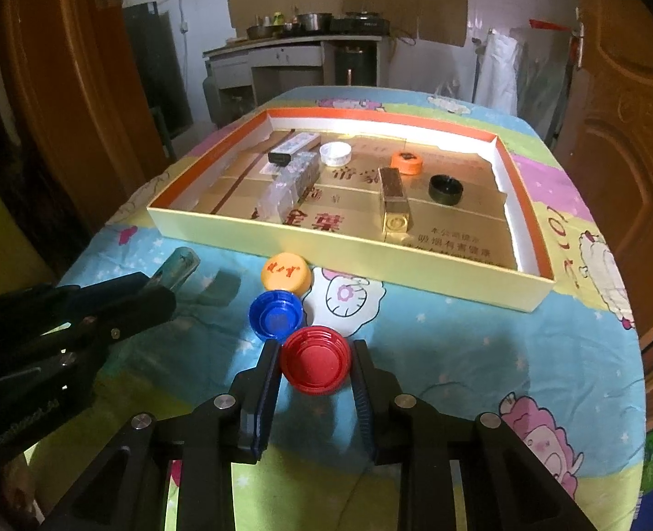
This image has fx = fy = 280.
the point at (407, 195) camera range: 22.6 cm
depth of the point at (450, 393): 12.3 cm
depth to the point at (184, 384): 13.3 cm
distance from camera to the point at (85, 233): 22.9 cm
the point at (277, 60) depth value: 137.0 cm
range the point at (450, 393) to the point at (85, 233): 36.4 cm
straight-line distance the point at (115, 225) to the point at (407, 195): 29.1 cm
